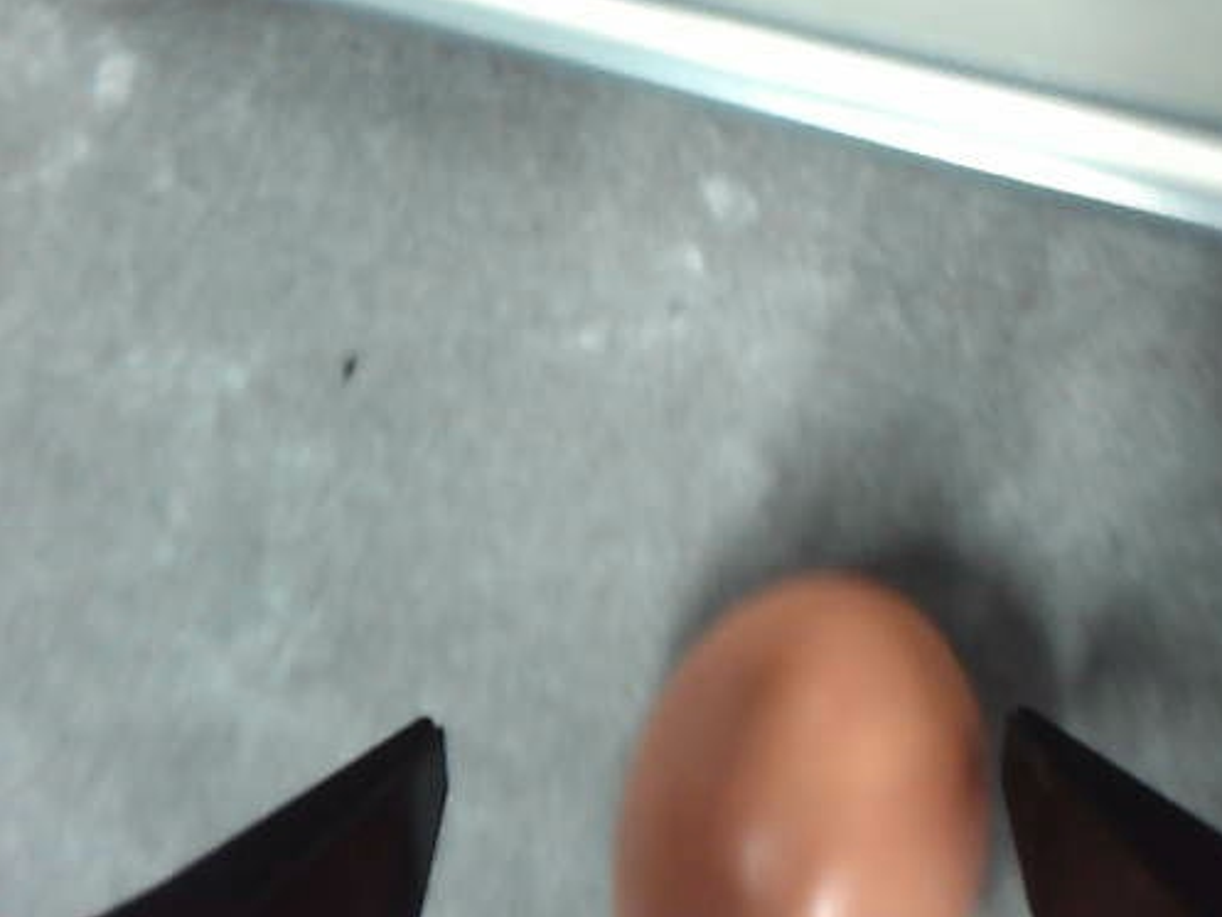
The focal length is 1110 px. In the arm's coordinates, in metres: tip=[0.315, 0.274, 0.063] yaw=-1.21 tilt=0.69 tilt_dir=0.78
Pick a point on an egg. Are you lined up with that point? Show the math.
Egg: pixel (802, 819)
Where the gripper would land if it went straight down: (736, 749)
Gap right in the picture ≈ 0.008 m
Gap up in the picture ≈ -0.007 m
Picture right, in the arm's axes = (cos(yaw), sin(yaw)) = (cos(-1.21), sin(-1.21)) = (0.353, -0.936)
Picture up, in the arm's axes = (-sin(yaw), cos(yaw)) = (0.936, 0.353)
Move = gap right · picture right + gap up · picture up = 0.008 · (0.353, -0.936) + (-0.007) · (0.936, 0.353) = (-0.004, -0.010) m
Goal = tip + move = (0.315, 0.274) + (-0.004, -0.010) = (0.311, 0.264) m
Length of the move = √((-0.004)² + (-0.010)²) = 0.011 m
Lined up (within 0.02 m)? 0.011 < 0.02, so yes
